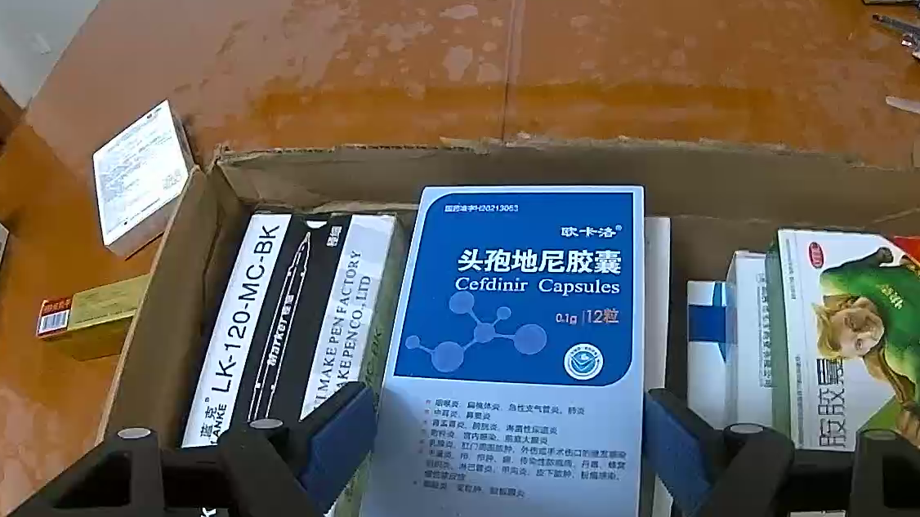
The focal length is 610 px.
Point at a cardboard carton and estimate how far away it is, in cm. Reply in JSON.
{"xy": [612, 166], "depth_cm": 18.7}
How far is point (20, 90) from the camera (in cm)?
150.1
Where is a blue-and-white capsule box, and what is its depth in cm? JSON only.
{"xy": [522, 317], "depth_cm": 16.6}
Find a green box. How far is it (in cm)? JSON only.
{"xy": [882, 341], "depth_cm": 16.2}
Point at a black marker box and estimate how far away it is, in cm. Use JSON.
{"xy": [261, 317], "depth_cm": 20.3}
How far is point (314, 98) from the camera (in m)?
0.37
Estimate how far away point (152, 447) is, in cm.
7.8
